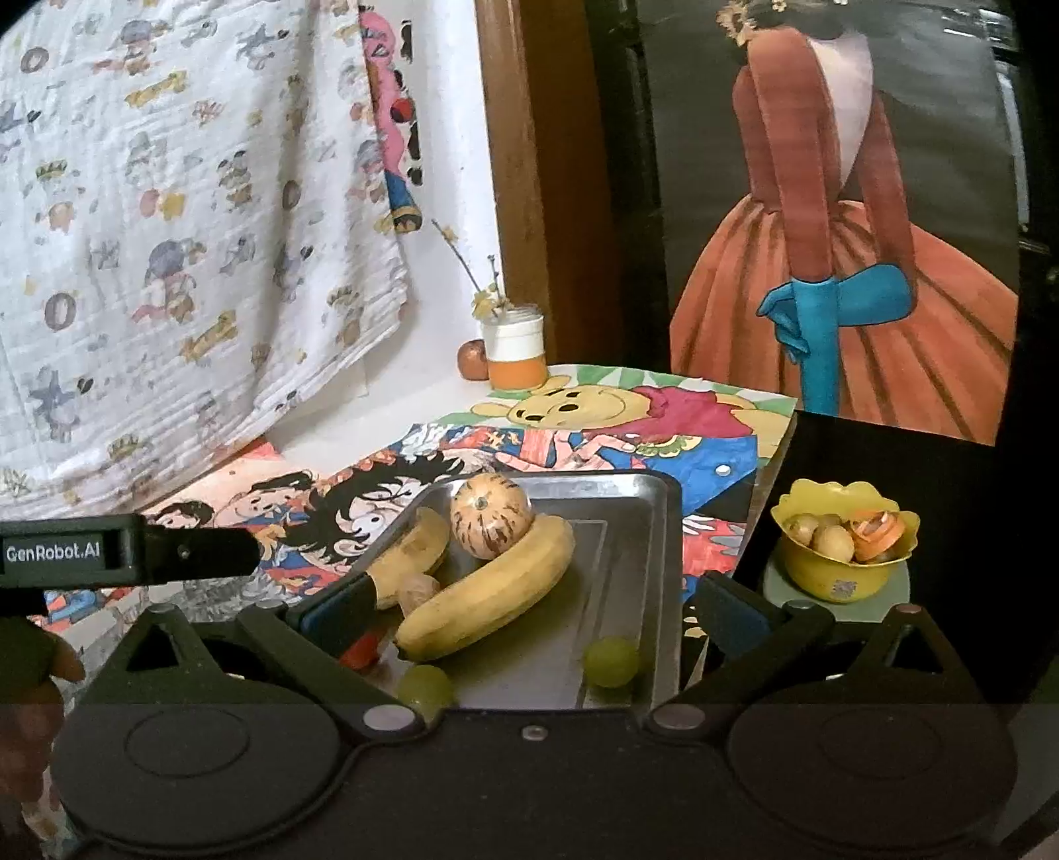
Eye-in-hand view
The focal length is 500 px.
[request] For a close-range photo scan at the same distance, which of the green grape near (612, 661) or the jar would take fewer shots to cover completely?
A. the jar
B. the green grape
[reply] B
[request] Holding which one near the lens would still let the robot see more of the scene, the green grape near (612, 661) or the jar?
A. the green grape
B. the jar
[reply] A
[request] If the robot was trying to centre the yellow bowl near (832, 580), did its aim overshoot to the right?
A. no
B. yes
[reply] A
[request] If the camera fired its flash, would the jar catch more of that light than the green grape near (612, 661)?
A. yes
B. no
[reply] B
